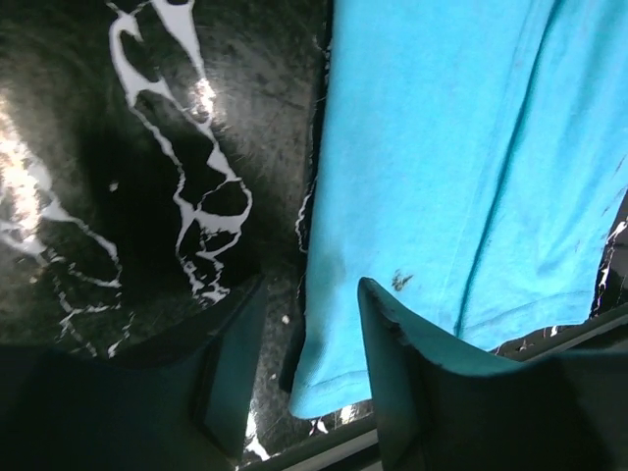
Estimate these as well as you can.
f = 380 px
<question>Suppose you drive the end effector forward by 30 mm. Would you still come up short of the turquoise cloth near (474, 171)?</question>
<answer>yes</answer>
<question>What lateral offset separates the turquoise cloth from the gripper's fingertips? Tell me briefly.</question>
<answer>Roughly 76 mm to the right for the turquoise cloth.</answer>
